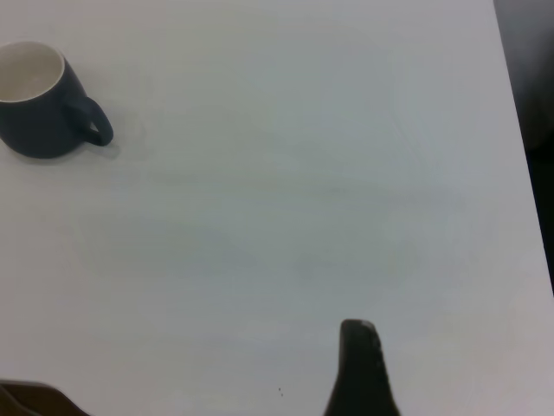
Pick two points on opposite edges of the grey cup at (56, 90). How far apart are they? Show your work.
Physical size: about 11.0 cm
Endpoints: (56, 50), (56, 157)
Apparent size = 157 - 50 = 107 px
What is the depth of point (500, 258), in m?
0.511
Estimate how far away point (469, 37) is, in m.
0.653
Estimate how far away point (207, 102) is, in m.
0.599
